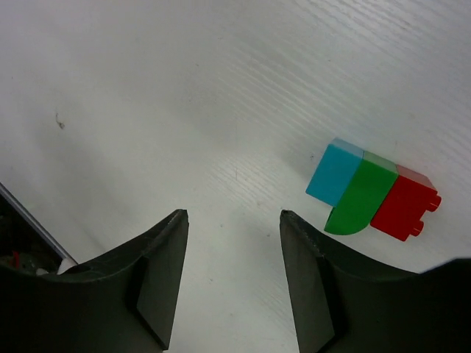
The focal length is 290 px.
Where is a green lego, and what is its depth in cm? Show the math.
Location: (375, 176)
Edges: (346, 189), (378, 207)
Size in pixels = √((378 − 346)² + (207 − 189)²) = 37 px
Physical size ≈ 1.9 cm
Distance = focal length × physical size ÷ size in pixels = 290 × 1.9 ÷ 37 = 14.9 cm
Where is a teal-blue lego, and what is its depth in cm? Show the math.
Location: (342, 157)
Edges: (319, 164), (350, 179)
Size in pixels = √((350 − 319)² + (179 − 164)²) = 34 px
Physical size ≈ 1.8 cm
Distance = focal length × physical size ÷ size in pixels = 290 × 1.8 ÷ 34 = 15.4 cm
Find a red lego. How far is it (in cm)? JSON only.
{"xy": [413, 195], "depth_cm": 14.4}
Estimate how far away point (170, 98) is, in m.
0.23
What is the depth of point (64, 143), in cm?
29.3
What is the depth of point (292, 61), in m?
0.18
